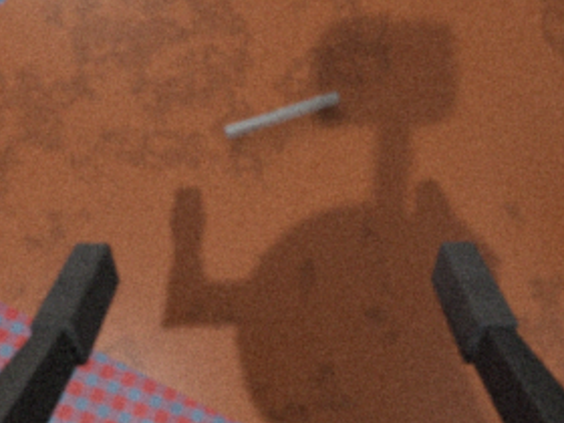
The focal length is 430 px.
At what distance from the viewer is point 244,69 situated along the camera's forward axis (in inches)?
8.37

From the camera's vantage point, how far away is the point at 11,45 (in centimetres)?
19.6

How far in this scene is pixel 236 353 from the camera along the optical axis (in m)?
0.188

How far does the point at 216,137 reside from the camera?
20.4cm

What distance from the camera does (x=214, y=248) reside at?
194 mm

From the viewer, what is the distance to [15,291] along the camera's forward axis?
17.9 cm

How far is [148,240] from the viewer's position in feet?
0.625
